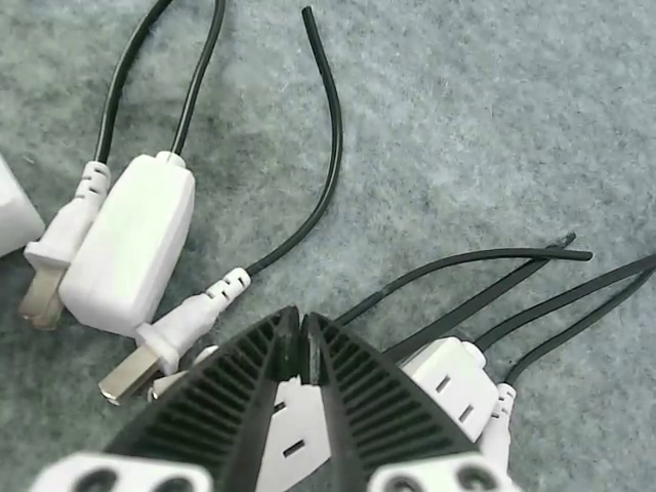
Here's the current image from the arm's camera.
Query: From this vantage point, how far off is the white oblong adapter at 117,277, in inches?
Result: 4.8 inches, roughly.
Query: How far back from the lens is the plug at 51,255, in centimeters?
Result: Looks like 12.7 centimeters.
